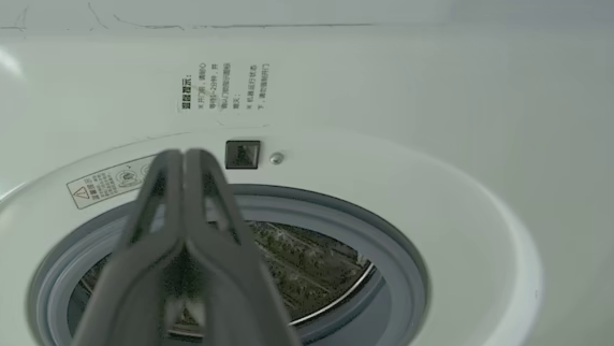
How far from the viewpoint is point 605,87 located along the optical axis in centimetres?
33.9

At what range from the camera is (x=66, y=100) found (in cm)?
27.0

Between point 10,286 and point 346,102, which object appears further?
point 10,286

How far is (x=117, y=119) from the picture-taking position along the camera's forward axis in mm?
286

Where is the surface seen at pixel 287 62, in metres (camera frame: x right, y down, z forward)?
(-0.010, -0.059, 0.284)

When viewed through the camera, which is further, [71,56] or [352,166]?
[352,166]

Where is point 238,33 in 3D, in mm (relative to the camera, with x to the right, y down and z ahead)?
(-34, -72, 268)

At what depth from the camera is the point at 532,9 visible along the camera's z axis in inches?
12.50

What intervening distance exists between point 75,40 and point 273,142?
141 millimetres

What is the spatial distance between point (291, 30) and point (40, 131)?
153 mm

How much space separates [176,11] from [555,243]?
319 millimetres

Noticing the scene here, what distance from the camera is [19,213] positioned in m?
0.344

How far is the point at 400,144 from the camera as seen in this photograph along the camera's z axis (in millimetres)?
337

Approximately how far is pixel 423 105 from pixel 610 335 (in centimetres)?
34.4

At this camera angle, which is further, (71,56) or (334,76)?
(334,76)

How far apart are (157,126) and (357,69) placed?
0.115 metres

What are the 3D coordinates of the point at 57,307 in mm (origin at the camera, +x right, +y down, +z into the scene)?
(-209, 116, 423)

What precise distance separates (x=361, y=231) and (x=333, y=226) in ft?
0.076

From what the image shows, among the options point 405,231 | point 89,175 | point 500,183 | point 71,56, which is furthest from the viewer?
point 405,231

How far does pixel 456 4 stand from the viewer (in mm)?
311

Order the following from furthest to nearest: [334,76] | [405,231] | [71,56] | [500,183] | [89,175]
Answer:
[405,231] → [500,183] → [89,175] → [334,76] → [71,56]

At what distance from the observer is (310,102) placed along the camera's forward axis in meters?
0.304

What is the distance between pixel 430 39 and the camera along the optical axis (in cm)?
29.4
